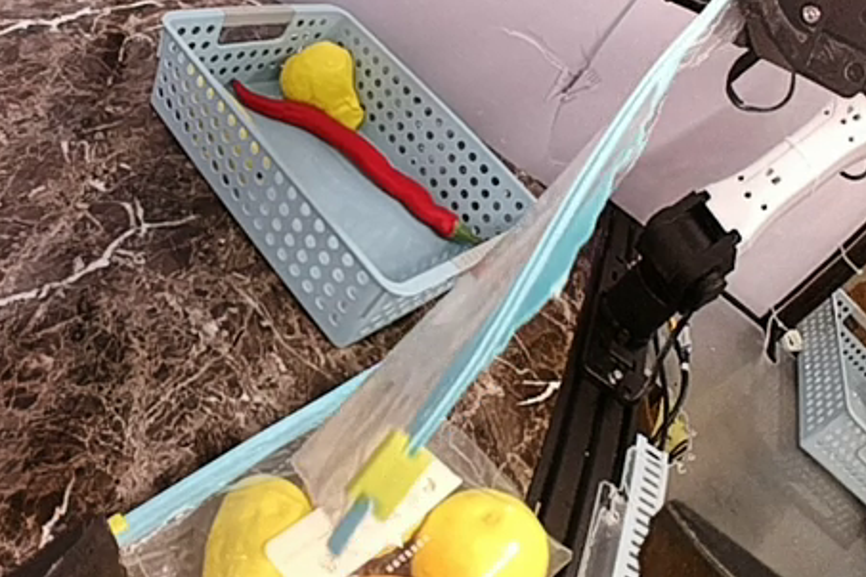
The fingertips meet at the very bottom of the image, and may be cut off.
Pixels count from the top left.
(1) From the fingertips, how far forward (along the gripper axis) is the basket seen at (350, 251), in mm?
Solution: 288 mm
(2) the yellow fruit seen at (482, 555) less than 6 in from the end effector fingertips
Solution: No
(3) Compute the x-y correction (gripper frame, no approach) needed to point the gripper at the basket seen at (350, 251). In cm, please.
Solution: Left: 1.6 cm; down: 9.9 cm
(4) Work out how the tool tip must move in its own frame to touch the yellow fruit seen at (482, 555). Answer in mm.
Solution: Right: 53 mm; down: 192 mm; forward: 135 mm
